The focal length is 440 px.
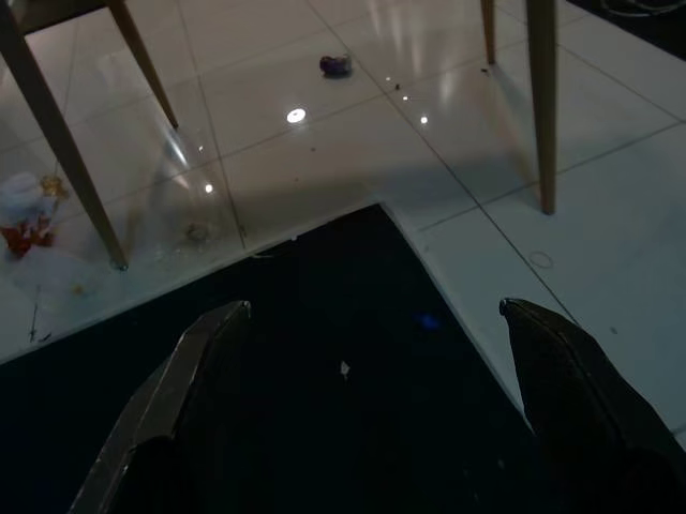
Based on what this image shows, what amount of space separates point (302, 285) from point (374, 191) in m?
0.299

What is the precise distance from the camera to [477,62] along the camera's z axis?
1290 millimetres

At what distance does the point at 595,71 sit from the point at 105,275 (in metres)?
1.362

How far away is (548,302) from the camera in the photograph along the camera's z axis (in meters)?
0.812

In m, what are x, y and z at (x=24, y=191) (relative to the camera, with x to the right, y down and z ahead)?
(-0.865, -0.166, 1.195)

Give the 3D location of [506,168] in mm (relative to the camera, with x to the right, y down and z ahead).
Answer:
(386, -195, 1022)

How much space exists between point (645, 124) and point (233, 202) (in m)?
1.009

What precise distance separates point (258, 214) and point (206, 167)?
272 mm

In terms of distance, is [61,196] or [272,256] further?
[61,196]

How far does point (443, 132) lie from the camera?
44.78 inches

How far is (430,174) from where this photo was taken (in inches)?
41.60

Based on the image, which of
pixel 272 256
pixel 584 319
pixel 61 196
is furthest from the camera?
pixel 61 196

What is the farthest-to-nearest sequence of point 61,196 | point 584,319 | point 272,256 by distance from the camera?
point 61,196 → point 272,256 → point 584,319

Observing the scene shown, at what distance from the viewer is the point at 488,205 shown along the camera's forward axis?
96.9cm

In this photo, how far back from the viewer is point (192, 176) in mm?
1222

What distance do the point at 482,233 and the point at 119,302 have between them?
0.822 meters

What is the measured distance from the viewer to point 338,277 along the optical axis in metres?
0.925

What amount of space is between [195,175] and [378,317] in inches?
27.22

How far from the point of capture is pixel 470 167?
1047 millimetres

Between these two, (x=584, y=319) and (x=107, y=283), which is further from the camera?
(x=107, y=283)

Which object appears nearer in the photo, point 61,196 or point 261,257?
point 261,257

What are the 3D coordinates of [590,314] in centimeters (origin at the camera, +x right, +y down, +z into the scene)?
(44.8, 11.3, 78.4)

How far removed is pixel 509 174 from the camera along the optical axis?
39.73 inches
